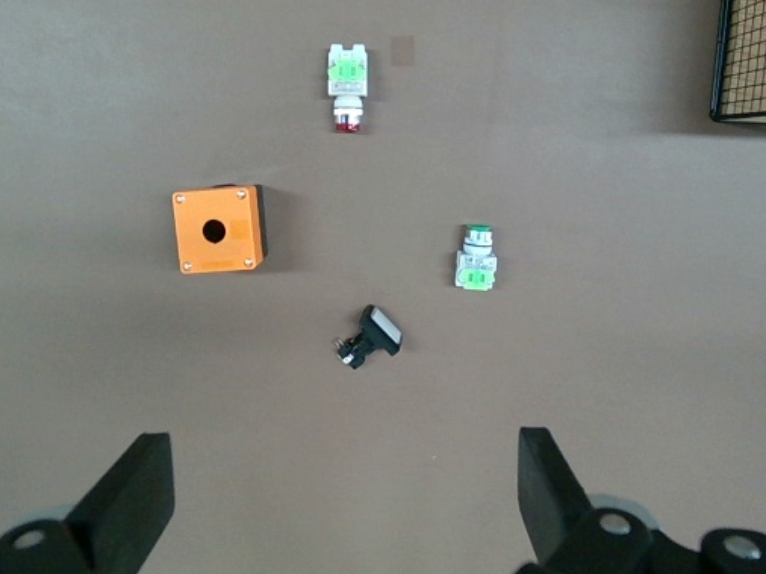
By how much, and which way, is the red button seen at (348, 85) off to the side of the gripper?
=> Left by 1.0 in
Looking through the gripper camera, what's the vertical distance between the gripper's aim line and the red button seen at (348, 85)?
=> Up by 6.2 in
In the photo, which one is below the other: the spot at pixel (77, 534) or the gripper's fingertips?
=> The spot at pixel (77, 534)
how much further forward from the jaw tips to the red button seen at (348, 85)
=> 16.4 in
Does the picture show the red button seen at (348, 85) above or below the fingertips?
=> Above
